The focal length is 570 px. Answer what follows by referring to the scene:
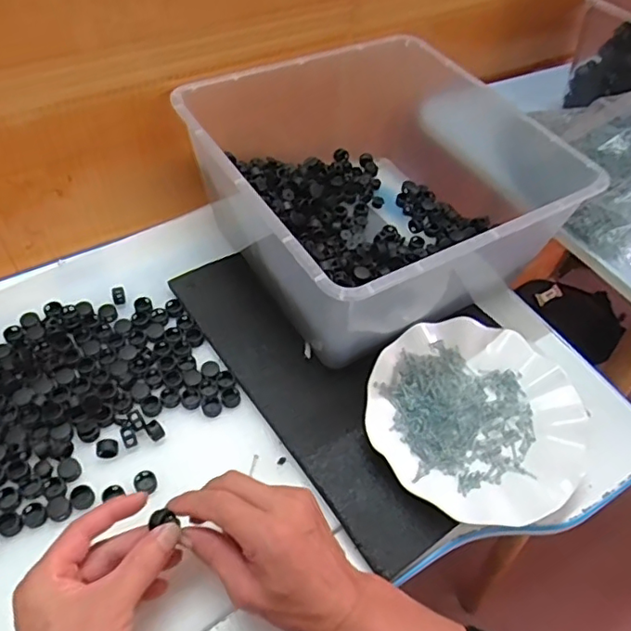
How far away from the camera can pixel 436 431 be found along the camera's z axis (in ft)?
1.568

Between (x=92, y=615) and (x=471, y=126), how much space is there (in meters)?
0.575

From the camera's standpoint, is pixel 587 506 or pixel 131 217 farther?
pixel 131 217

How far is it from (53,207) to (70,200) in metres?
0.018

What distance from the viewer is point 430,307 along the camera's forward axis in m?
0.553

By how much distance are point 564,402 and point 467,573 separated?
678 millimetres

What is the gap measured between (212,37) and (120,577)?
45.7 centimetres

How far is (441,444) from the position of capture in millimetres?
474

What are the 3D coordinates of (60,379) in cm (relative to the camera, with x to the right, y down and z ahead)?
(-22.3, 5.6, 50.0)

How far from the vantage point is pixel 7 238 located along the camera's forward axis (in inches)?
21.99

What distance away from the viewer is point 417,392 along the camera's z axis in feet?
1.612

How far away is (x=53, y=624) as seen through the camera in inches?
12.73

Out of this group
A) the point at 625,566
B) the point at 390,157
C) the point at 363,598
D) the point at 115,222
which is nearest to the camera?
the point at 363,598

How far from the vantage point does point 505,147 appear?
60.7cm

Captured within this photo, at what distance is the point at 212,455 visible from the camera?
1.562 ft

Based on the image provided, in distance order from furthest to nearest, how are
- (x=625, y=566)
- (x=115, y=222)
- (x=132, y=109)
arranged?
1. (x=625, y=566)
2. (x=115, y=222)
3. (x=132, y=109)

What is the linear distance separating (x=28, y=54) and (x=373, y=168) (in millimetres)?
389

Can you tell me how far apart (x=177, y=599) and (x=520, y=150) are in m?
0.518

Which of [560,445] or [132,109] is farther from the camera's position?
[132,109]

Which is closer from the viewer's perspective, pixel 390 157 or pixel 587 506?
pixel 587 506

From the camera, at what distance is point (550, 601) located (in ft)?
3.447

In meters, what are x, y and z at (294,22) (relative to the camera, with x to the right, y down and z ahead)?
(-0.021, -0.291, 0.568)

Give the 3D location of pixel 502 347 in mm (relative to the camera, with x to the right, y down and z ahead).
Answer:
(174, 30, 531)
